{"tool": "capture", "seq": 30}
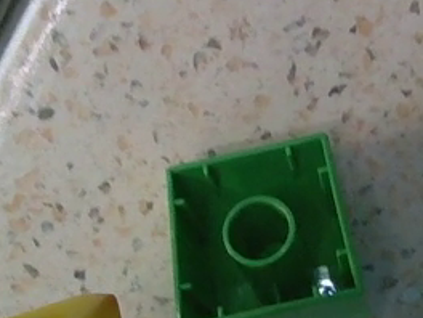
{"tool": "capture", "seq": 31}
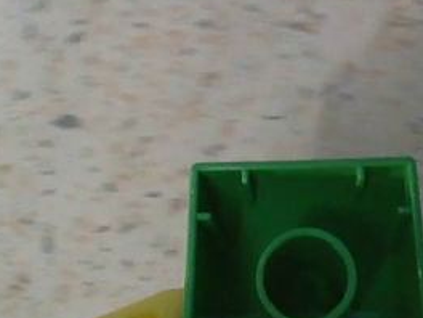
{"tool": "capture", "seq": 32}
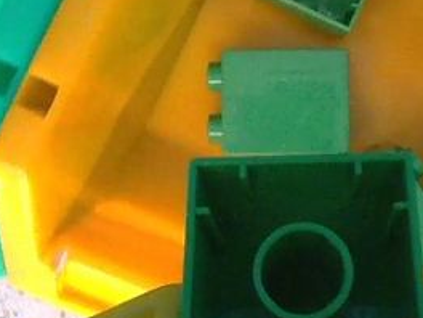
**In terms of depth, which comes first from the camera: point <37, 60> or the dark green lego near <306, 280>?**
The dark green lego near <306, 280>.

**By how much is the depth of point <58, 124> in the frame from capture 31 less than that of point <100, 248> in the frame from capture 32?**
2.9 cm.

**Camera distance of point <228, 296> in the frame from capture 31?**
9.8 cm.

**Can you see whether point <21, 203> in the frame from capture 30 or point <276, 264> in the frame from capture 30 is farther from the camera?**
Point <21, 203> in the frame from capture 30.

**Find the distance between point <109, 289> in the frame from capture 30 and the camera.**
14.2 cm.

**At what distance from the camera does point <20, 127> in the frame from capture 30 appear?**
13.5 cm.

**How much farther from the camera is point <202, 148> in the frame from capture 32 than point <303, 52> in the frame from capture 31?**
6.4 cm.

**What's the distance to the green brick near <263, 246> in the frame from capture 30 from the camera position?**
12.5 cm.

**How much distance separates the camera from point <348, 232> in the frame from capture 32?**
10.0 cm.

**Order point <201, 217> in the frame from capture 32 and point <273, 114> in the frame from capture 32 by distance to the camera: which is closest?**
Point <201, 217> in the frame from capture 32.

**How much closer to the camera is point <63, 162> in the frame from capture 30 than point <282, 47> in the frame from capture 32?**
6.4 cm.

